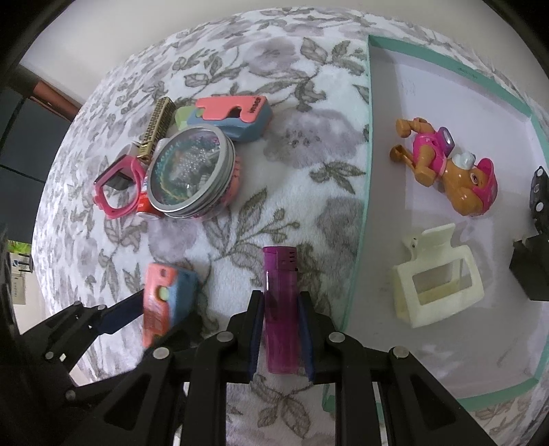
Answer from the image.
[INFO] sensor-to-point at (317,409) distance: 11.2 centimeters.
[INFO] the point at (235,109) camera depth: 13.9 centimeters.
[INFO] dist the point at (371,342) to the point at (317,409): 6.3 centimeters.
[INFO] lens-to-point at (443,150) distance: 9.0 centimeters.
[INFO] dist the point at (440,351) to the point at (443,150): 13.0 centimeters.
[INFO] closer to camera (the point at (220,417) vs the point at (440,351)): The point at (220,417).
